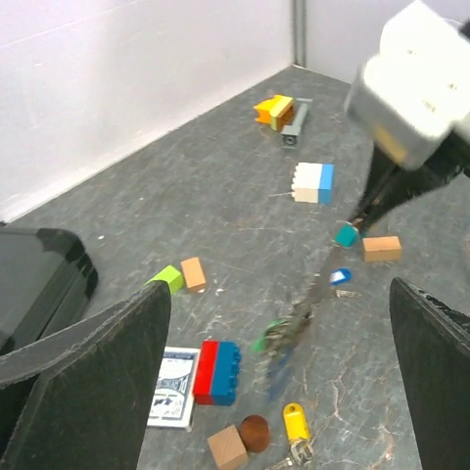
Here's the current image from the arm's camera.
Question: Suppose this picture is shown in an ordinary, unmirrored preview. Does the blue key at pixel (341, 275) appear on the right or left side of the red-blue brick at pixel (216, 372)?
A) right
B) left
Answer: A)

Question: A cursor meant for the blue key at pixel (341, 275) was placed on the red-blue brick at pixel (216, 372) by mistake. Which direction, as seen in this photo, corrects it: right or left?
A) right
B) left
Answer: A)

